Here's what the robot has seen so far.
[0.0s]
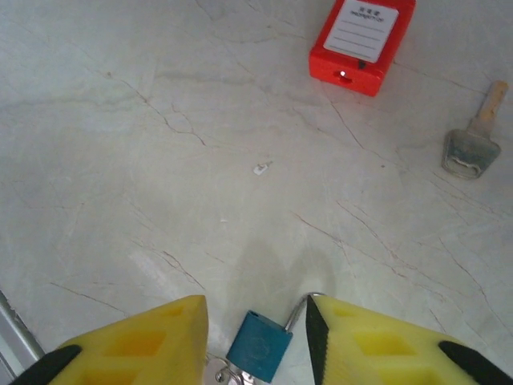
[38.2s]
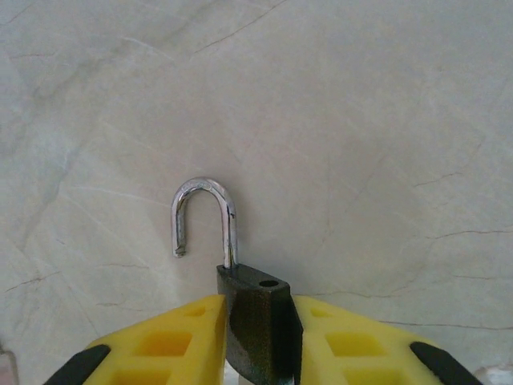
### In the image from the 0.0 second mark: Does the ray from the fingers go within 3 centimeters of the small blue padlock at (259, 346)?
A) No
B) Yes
A)

